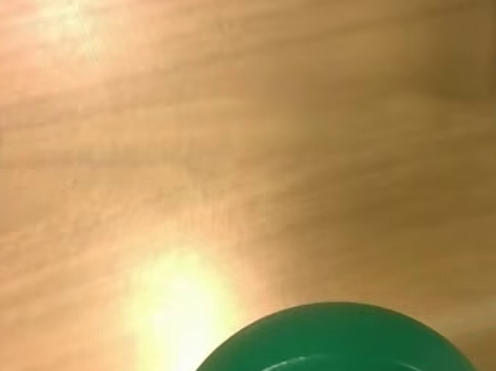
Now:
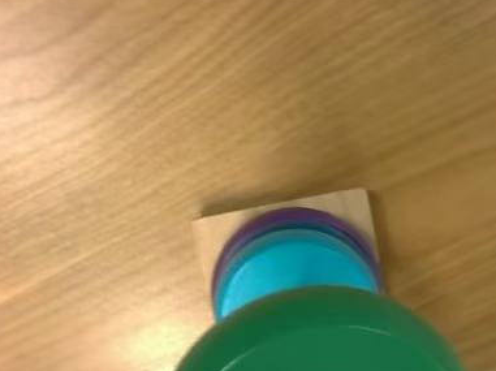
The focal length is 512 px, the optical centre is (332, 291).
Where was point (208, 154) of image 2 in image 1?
out of view
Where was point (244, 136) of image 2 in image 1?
out of view
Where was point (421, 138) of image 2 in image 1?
out of view
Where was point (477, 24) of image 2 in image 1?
out of view
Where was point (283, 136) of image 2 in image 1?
out of view
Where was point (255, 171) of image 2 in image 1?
out of view
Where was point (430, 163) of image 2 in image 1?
out of view
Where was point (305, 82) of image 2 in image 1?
out of view
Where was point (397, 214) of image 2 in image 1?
out of view
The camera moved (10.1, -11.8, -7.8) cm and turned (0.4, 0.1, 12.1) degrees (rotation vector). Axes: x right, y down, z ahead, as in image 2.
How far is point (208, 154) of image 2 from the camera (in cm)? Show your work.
In image 1: out of view, so can't triangulate
Depth by eye ≈ 24.9 cm
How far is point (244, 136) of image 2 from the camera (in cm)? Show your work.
In image 1: out of view, so can't triangulate
Depth by eye ≈ 24.9 cm
